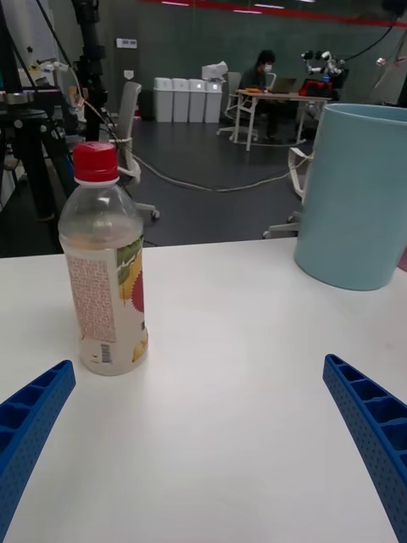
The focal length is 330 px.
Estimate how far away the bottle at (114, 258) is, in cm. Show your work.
Real size ≈ 6.0 cm
Endpoints: (66, 260), (142, 257)
Apparent size = √((142 - 66)² + (260 - 257)²) = 76 px
Depth = focal length × real size / apparent size = 330 × 6.0 / 76 = 26.1 cm
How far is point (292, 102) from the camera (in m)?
5.31
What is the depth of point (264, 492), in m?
0.24
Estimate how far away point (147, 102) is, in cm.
616.8
